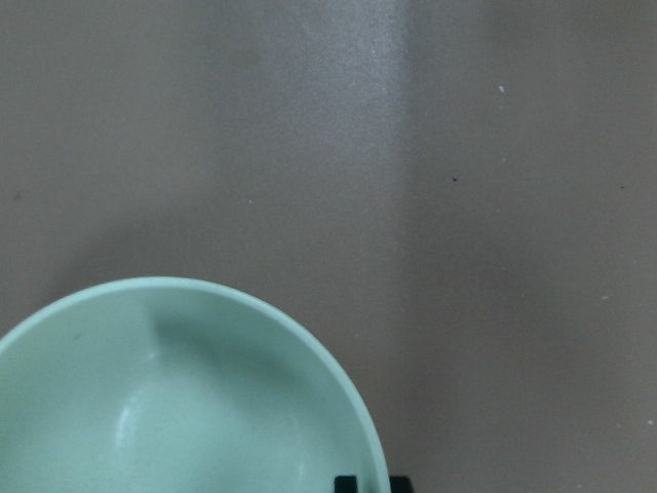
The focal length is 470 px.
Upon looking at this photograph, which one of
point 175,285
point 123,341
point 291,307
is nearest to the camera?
point 175,285

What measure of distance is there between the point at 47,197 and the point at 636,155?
0.249m

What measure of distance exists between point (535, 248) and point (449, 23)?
103 millimetres

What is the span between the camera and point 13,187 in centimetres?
20.1

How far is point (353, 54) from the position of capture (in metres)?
0.205

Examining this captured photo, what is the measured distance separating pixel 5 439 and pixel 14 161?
11.2 centimetres

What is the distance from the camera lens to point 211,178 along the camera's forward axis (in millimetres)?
200

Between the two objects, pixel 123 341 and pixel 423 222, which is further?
pixel 423 222

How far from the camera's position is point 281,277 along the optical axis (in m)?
0.197

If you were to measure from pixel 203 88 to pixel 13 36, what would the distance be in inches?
3.45

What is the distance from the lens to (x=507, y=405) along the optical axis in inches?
7.53

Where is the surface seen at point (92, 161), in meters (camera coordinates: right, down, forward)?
(-0.101, -0.035, 0.201)

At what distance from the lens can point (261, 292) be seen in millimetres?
197

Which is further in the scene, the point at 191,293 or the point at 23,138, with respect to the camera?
the point at 23,138

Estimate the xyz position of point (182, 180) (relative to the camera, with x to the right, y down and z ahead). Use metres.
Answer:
(-0.062, -0.027, 0.201)

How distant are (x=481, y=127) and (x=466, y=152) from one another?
1.3 centimetres

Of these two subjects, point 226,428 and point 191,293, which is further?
point 226,428

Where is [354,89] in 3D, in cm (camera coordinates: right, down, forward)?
(1.1, -6.6, 20.3)

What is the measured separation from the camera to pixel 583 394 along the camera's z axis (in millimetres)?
191

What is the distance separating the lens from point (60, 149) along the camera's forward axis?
7.95 inches

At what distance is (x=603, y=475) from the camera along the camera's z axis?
18.9cm

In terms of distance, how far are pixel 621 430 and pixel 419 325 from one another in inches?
3.58

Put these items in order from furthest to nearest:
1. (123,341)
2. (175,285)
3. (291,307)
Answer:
(291,307)
(123,341)
(175,285)
